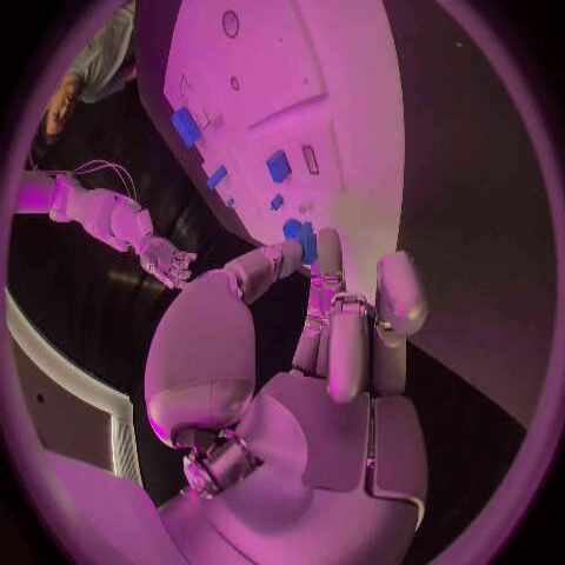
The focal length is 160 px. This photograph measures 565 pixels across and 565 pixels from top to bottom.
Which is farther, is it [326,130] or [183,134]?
[183,134]

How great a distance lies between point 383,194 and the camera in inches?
4.15

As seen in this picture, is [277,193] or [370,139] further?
[277,193]

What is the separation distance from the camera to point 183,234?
106.3 cm

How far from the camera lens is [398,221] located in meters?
0.111

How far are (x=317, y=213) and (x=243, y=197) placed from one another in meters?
0.166

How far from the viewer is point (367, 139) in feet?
0.276

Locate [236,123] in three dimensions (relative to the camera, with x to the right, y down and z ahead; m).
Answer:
(-0.060, -0.160, 0.154)

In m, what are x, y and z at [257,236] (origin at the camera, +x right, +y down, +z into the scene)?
(-0.070, -0.098, 0.401)

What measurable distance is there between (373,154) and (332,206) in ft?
0.227

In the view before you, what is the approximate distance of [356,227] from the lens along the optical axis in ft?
0.501

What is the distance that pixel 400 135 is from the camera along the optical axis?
67 mm

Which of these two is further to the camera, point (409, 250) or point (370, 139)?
point (409, 250)

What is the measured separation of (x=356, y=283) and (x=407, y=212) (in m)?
0.134

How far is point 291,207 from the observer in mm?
212

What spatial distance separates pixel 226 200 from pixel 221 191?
2.4cm

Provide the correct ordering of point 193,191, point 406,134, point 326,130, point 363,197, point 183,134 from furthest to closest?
point 193,191 → point 183,134 → point 363,197 → point 326,130 → point 406,134

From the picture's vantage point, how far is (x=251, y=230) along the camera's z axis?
1.318 ft

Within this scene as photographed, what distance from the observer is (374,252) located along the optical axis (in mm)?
156

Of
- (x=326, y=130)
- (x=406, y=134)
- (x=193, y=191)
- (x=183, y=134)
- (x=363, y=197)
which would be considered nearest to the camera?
(x=406, y=134)

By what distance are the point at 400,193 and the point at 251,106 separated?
0.149 m

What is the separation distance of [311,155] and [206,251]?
130.0cm

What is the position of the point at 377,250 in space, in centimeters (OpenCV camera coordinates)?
(9.9, -2.8, 15.1)
